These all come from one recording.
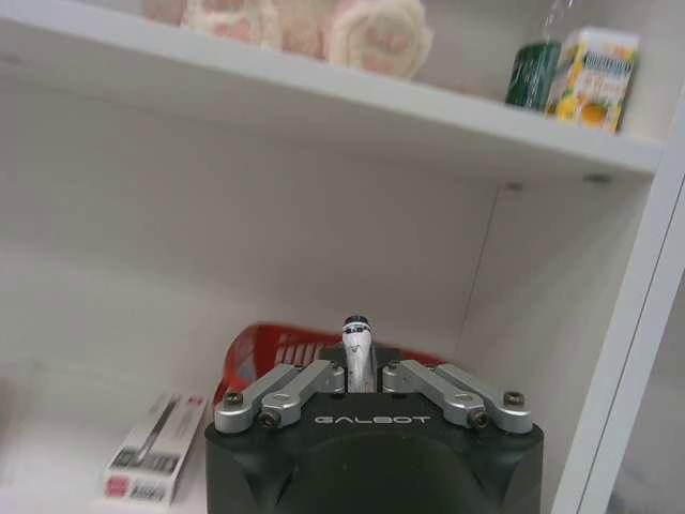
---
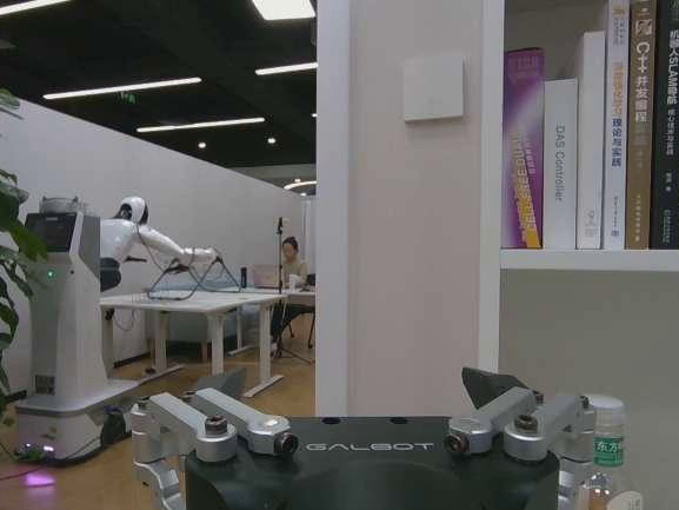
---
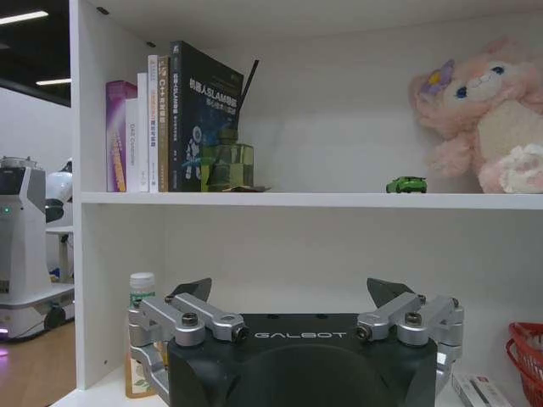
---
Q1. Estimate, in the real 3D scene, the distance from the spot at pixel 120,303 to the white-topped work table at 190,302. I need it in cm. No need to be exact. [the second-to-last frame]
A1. 47 centimeters

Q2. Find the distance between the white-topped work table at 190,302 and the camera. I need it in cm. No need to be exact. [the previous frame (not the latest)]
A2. 323 centimeters

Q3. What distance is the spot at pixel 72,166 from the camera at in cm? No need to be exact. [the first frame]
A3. 47 centimeters

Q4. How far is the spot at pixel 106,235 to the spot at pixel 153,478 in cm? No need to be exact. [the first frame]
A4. 28 centimeters

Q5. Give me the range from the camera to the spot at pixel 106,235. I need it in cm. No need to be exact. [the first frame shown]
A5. 48 centimeters

